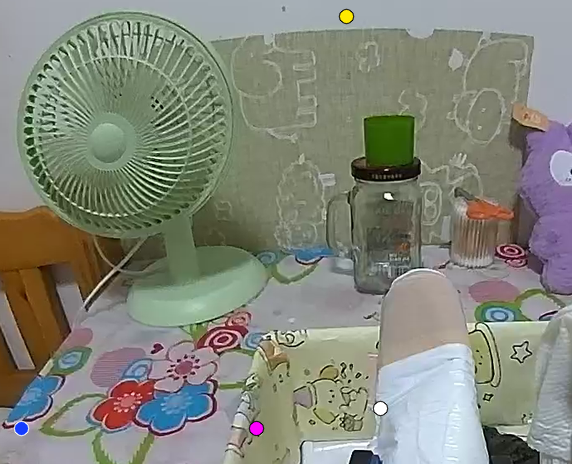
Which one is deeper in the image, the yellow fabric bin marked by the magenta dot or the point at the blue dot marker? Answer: The point at the blue dot marker, by depth.
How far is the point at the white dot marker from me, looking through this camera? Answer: Its depth is about 0.123m.
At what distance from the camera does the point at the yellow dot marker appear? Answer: Maybe 0.584m.
